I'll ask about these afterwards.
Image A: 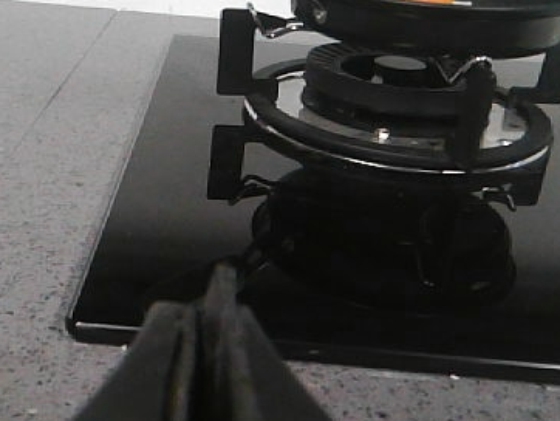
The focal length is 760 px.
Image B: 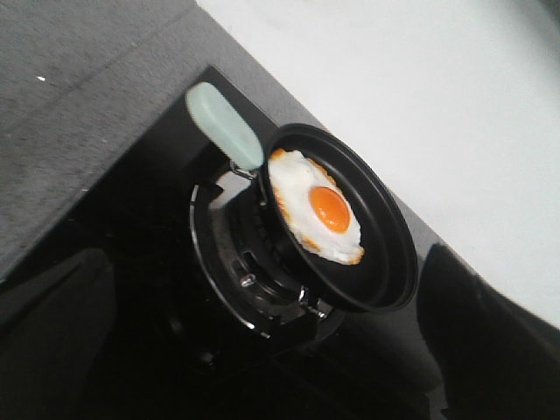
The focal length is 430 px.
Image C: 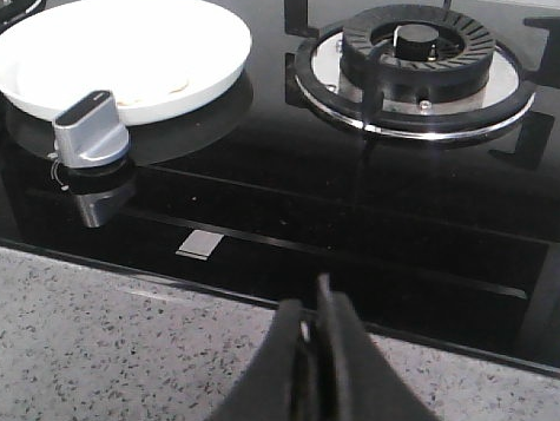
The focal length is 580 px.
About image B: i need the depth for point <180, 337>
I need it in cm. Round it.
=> 28
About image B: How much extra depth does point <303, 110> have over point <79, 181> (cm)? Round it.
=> 30
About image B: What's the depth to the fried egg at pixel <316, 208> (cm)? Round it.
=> 34
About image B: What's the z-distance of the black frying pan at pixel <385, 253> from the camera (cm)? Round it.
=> 38
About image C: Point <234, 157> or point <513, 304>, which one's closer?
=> point <513, 304>
